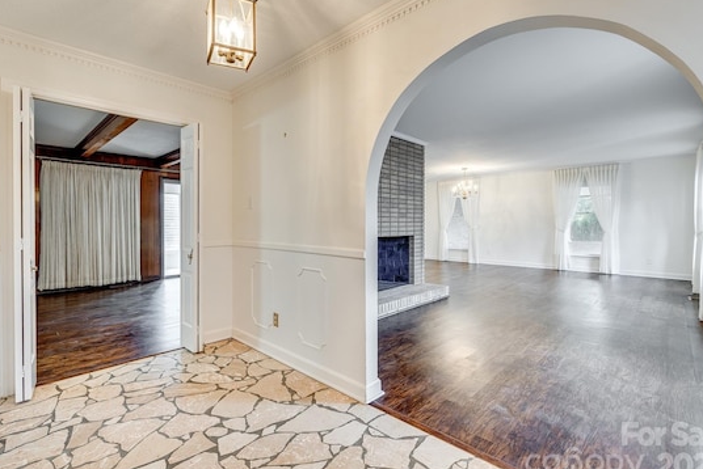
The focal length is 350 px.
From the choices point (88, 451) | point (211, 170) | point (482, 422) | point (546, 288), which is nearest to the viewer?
point (88, 451)

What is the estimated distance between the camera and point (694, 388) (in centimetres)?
281

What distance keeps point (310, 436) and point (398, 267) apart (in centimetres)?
413

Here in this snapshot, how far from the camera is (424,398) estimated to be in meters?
2.58

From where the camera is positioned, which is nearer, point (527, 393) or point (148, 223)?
point (527, 393)

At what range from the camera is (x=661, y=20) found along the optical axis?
4.70ft

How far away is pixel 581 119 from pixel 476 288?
327 cm

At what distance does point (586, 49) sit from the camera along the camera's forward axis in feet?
9.35

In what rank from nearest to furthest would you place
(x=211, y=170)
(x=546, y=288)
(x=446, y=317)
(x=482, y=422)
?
(x=482, y=422) → (x=211, y=170) → (x=446, y=317) → (x=546, y=288)

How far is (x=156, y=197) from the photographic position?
7.43 metres

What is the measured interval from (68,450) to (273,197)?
2181mm

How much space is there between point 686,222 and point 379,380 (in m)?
8.52

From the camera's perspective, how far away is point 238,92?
3541 mm

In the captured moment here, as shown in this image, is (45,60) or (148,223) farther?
(148,223)

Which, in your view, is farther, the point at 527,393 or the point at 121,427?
the point at 527,393

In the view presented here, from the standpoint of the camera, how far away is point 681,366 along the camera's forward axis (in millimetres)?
3216

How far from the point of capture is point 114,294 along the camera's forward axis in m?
6.07

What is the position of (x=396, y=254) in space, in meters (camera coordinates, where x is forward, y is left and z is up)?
(6.05, -0.75, -0.33)

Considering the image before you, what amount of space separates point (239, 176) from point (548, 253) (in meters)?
8.55

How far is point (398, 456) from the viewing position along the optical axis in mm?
1956

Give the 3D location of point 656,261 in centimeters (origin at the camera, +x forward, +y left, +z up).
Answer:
(796, -661, -56)

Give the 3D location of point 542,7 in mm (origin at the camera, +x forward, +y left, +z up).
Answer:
(1683, -916, 1102)

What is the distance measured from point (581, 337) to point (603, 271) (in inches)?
221
